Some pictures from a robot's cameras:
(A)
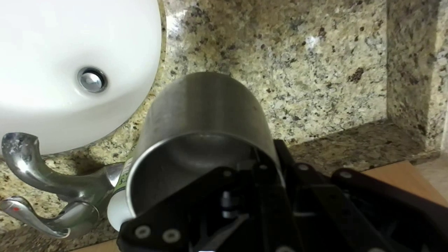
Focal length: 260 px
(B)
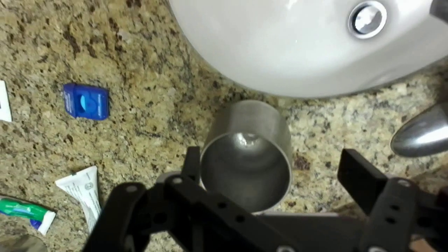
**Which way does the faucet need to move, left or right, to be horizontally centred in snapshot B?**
left

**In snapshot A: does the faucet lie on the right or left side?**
left

